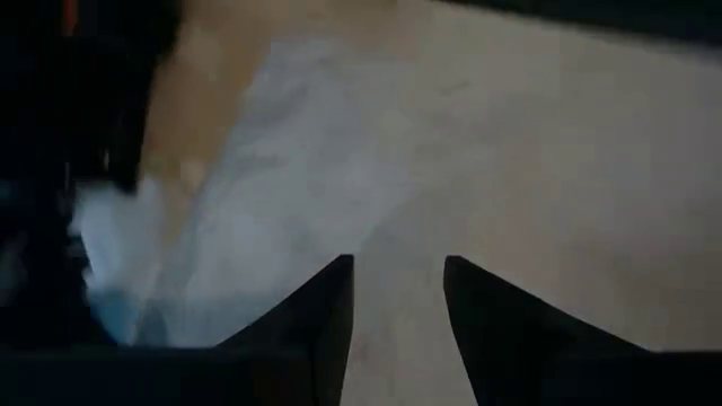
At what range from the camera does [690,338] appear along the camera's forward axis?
4.25 inches

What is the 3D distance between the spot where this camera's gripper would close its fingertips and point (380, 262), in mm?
93

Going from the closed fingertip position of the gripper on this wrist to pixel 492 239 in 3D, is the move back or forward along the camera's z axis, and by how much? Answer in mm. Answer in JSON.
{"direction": "forward", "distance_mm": 44}

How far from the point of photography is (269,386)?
3.8cm

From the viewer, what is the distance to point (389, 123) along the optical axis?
194mm

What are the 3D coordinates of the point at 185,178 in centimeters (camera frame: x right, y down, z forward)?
(-21.1, -3.3, 43.0)

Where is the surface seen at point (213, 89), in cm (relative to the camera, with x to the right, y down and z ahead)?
(-15.1, -11.7, 36.5)

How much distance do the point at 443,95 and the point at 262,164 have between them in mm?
175

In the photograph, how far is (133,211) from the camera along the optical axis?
553 millimetres

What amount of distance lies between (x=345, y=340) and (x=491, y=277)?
38mm

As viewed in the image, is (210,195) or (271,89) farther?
(210,195)

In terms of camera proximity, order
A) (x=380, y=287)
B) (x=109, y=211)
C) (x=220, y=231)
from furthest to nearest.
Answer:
1. (x=109, y=211)
2. (x=220, y=231)
3. (x=380, y=287)

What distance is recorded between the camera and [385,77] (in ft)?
0.640

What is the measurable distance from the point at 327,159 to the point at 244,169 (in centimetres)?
11.9

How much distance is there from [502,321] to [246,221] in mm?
281

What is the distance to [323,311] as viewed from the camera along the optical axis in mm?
69

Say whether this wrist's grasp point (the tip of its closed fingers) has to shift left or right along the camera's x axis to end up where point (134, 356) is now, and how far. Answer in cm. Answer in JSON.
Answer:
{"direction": "left", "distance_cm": 3.2}

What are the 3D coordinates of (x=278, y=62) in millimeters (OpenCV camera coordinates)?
(-64, -108, 273)

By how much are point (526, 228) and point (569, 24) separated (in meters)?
0.076

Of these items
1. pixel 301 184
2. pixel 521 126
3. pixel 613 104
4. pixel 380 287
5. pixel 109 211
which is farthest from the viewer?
pixel 109 211

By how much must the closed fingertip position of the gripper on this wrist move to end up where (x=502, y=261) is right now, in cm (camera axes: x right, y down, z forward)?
(4.7, 0.3, 4.1)

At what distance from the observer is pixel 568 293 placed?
0.132 meters

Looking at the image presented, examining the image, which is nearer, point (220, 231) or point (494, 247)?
point (494, 247)

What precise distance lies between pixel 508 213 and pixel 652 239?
48 millimetres

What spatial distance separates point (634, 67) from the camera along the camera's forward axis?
116 mm

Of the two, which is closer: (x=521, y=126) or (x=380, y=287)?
(x=521, y=126)

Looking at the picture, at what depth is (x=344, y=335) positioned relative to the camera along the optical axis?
0.086 meters
